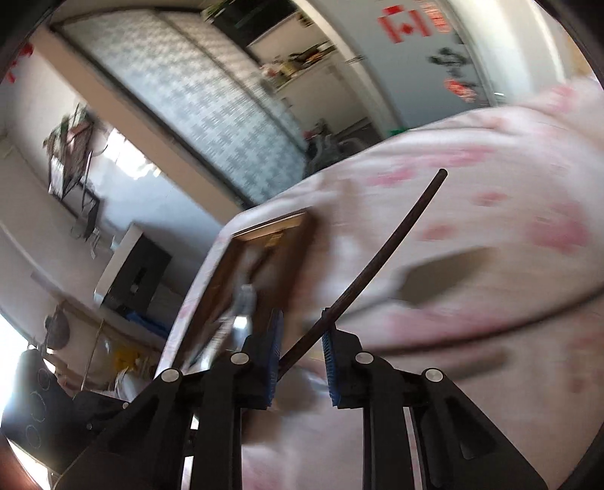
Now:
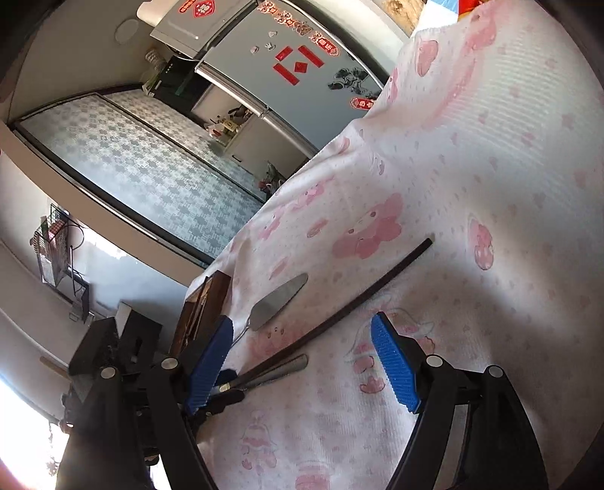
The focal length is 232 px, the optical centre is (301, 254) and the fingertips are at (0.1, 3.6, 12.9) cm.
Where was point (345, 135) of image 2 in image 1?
[497, 115]
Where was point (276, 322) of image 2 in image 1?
[446, 298]
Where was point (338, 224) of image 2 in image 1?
[522, 205]
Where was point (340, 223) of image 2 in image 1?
[525, 205]
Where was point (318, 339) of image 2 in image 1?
[523, 332]
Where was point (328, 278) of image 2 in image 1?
[527, 263]
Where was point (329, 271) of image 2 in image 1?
[528, 255]
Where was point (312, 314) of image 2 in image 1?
[510, 299]
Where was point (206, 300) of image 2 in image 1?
[277, 242]
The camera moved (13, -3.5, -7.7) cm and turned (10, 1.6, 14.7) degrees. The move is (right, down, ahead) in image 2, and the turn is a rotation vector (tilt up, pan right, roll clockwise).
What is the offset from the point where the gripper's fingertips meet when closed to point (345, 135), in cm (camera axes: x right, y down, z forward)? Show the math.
Match in image 1: (497, 115)
Lens distortion: too large to triangulate
Depth by eye ~ 28.3 cm
Right of the camera ~ 6.0 cm
Down from the camera ~ -16.2 cm
Offset = (right, down, depth) - fingertips = (6.0, -16.2, 28.3) - (0.1, 3.6, 12.9) = (5.9, -19.8, 15.4) cm
Is that point where the fingertips would close? no
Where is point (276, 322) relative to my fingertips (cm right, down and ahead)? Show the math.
Match in image 1: (446, 298)
Lens distortion: too large to triangulate
Depth by eye ~ 21.0 cm
Right of the camera ~ -2.4 cm
Down from the camera ~ 6.4 cm
Offset = (right, down, depth) - fingertips = (-2.4, 6.4, 21.0) - (0.1, 3.6, 12.9) = (-2.5, 2.8, 8.1) cm
Is that point where the fingertips would close? no
